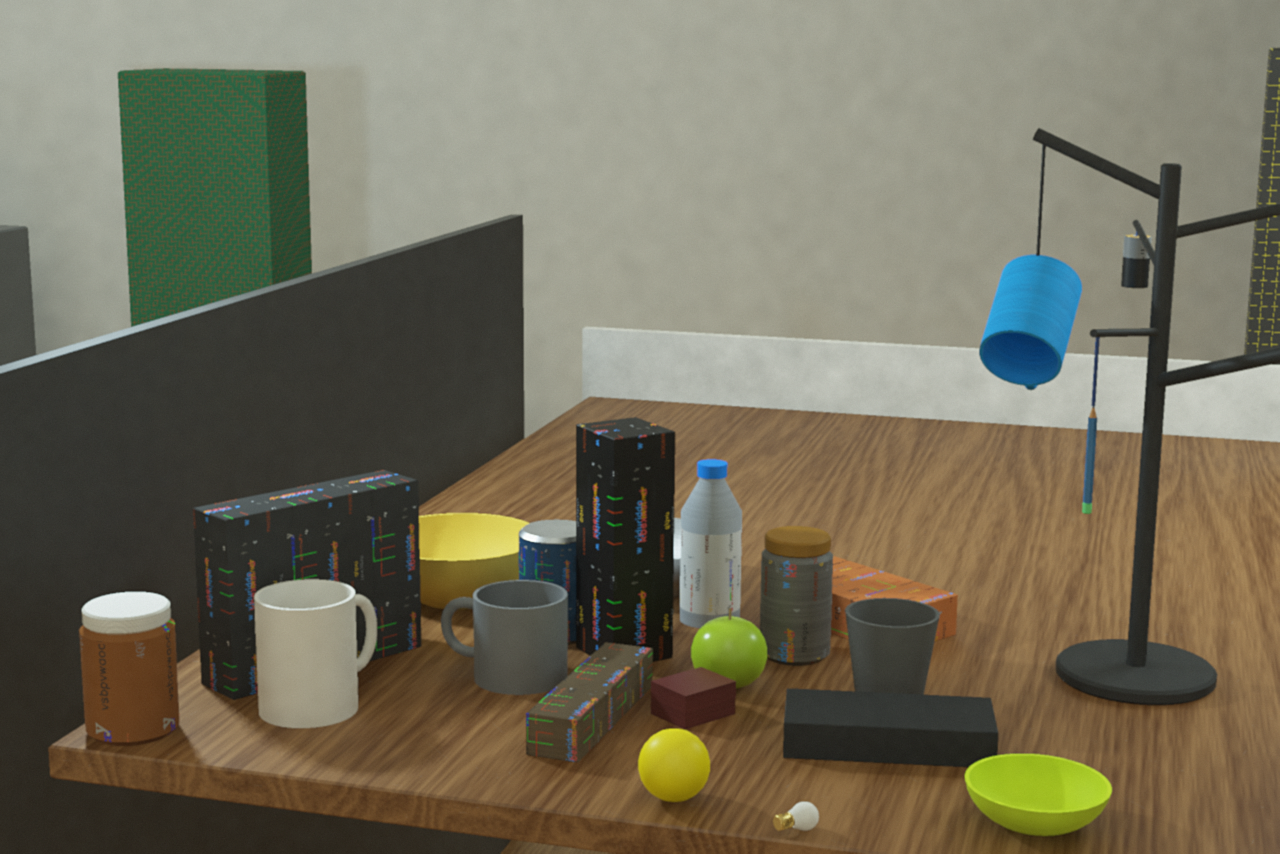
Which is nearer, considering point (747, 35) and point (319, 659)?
point (319, 659)

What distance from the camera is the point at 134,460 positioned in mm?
1877

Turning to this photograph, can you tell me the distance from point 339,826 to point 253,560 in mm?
887

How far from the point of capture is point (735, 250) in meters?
4.680

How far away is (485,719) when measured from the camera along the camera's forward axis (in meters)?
1.618

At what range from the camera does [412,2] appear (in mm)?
4229

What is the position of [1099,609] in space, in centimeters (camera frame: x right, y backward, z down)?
(48.2, -193.1, 19.2)

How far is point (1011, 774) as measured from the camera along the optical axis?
1.462m

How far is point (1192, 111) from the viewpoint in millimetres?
5143

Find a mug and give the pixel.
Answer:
[1035,311]

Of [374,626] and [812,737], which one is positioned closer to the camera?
[812,737]

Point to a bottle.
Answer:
(710,548)

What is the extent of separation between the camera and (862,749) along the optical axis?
1.528 metres

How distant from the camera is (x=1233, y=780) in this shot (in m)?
1.501

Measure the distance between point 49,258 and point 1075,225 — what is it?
8.884 feet

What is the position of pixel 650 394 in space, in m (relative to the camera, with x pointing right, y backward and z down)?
(0.017, -2.953, -0.052)

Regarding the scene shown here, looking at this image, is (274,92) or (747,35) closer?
(274,92)

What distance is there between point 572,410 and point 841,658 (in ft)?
3.820

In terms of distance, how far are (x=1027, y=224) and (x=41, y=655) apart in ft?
12.228
